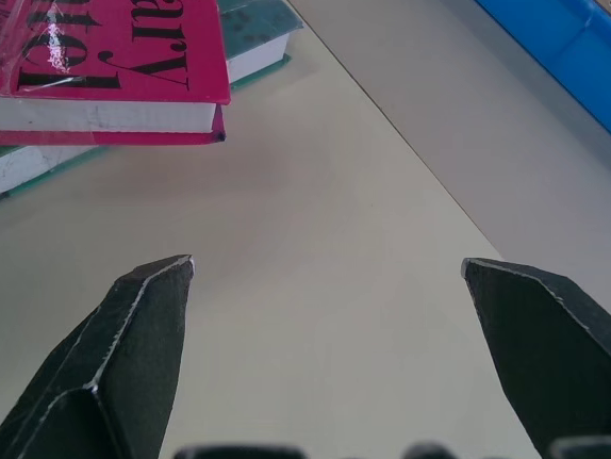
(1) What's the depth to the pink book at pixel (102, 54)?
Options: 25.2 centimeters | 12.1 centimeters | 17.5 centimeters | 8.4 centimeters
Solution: 17.5 centimeters
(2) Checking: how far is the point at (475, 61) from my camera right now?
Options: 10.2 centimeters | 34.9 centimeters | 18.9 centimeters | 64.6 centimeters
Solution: 34.9 centimeters
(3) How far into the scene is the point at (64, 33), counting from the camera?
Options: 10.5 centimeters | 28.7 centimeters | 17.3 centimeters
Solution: 17.3 centimeters
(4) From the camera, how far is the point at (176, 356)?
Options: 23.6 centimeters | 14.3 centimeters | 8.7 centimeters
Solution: 8.7 centimeters
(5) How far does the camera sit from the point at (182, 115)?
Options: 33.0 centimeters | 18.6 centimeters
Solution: 18.6 centimeters
